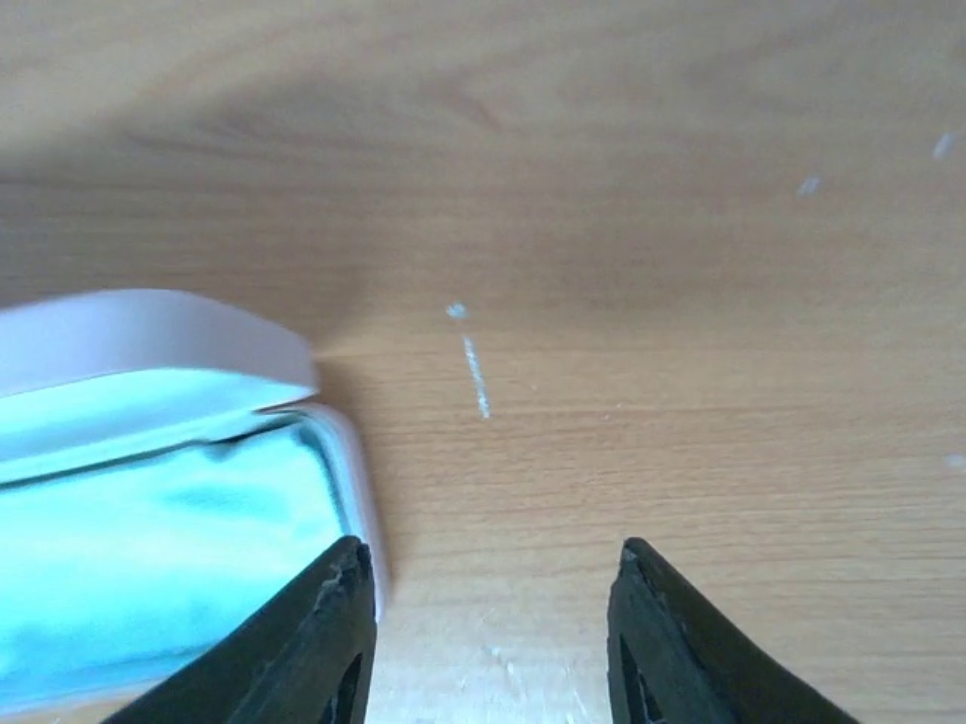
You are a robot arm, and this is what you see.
Q: fingertip offset to the light blue cleaning cloth at (x=136, y=561) in gripper frame in metres? 0.101 left, then 0.056 down, then 0.050 forward
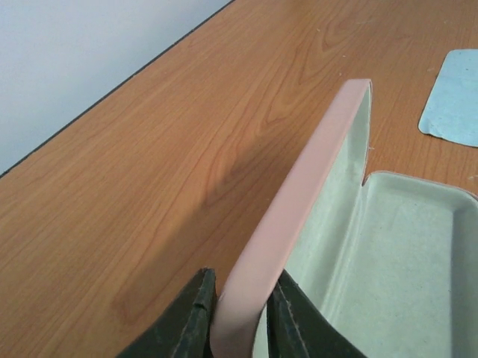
Q: fingertip offset to the light blue cleaning cloth at (x=449, y=118) in gripper frame in metres? 0.174 right, then 0.017 up, then 0.171 forward
